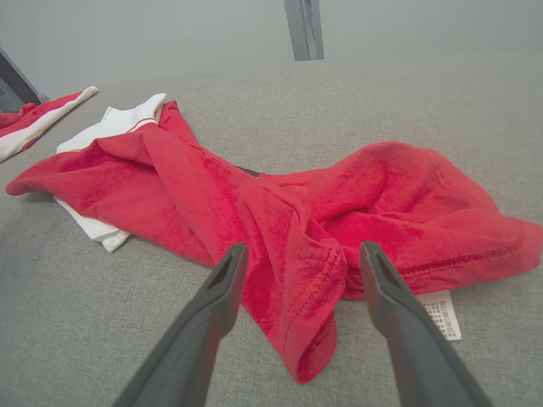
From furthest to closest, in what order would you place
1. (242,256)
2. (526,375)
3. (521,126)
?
(521,126) → (526,375) → (242,256)

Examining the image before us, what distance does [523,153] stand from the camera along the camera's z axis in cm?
19.9

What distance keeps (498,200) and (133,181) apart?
0.295 m

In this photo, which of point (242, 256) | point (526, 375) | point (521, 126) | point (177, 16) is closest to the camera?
point (242, 256)

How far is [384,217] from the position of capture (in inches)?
6.36

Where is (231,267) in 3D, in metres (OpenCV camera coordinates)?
(-0.013, 0.021, 0.090)

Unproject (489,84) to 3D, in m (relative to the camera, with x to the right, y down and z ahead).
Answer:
(0.225, -0.124, 0.274)

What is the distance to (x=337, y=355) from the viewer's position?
0.145 meters

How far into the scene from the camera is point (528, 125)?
0.218 m

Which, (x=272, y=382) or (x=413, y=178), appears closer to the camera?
(x=272, y=382)

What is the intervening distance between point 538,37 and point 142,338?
0.798m

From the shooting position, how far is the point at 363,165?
0.191 meters

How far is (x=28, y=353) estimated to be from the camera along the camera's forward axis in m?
0.206

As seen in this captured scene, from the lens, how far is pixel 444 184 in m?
0.179

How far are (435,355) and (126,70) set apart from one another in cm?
105.3

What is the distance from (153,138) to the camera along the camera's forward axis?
0.801ft

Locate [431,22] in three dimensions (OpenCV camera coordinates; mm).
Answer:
(324, -367, 556)

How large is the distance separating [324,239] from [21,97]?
2031 millimetres

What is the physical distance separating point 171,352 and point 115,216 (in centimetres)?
20.9

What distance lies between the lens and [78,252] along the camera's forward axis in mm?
249

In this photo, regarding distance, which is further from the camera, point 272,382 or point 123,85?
point 123,85

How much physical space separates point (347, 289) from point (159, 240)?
0.466 ft

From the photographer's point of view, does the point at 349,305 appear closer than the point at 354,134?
Yes
